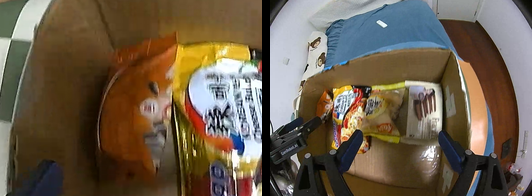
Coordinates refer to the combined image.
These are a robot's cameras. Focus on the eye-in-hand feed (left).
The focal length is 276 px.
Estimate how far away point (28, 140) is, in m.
0.10
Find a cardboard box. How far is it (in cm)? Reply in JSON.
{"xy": [76, 66], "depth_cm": 14.2}
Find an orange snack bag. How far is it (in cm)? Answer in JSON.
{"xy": [134, 111], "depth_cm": 15.0}
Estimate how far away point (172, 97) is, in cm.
17.5
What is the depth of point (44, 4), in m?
0.21
